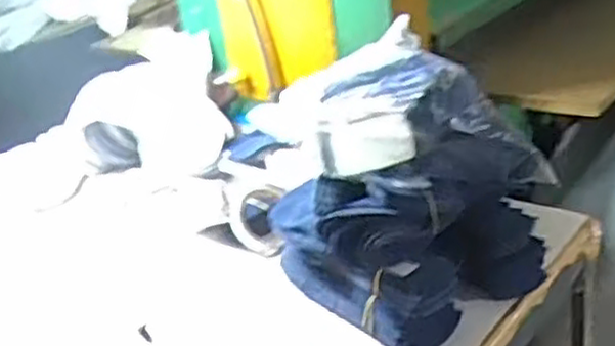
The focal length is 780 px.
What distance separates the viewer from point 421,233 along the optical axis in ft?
2.81

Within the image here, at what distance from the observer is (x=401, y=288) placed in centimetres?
82.3

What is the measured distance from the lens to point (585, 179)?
1.47 m

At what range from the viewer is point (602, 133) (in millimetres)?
1380

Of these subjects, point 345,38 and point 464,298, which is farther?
point 345,38

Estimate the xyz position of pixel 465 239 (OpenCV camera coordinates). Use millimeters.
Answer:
(182, 76, 903)

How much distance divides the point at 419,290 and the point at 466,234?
0.12 metres

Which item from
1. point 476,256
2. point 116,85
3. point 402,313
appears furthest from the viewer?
point 116,85

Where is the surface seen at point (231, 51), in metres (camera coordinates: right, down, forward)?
(-0.140, -0.224, 1.444)

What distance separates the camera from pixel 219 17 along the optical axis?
4.715 ft

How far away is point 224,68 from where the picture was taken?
148.1 cm

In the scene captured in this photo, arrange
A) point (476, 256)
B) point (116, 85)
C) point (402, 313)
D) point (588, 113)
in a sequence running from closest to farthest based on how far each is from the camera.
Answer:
point (402, 313), point (476, 256), point (588, 113), point (116, 85)

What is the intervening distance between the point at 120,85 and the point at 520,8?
767mm

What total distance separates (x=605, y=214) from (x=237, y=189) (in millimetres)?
747

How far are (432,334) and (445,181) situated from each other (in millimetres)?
177

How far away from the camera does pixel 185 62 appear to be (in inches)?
57.96

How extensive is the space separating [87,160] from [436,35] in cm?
65.5

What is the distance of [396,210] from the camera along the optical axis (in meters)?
0.84

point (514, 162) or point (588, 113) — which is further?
point (588, 113)

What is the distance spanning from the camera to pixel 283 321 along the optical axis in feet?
4.72

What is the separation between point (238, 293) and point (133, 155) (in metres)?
0.32

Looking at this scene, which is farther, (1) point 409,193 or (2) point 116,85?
(2) point 116,85

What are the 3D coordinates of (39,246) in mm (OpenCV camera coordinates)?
(-490, 134, 1422)
